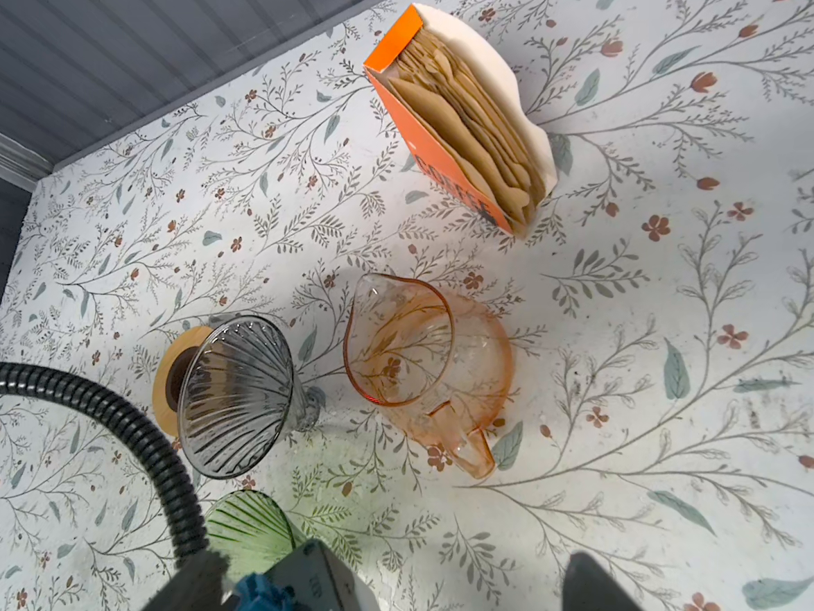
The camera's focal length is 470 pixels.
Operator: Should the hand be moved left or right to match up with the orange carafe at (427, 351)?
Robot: Right
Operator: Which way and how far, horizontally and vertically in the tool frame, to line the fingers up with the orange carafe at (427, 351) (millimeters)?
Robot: Right 31 mm and down 103 mm
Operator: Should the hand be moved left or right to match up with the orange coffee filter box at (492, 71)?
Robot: Right
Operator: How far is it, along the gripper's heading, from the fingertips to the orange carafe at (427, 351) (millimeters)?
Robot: 250 mm
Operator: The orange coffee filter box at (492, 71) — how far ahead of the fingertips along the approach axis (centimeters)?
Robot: 28.2 cm
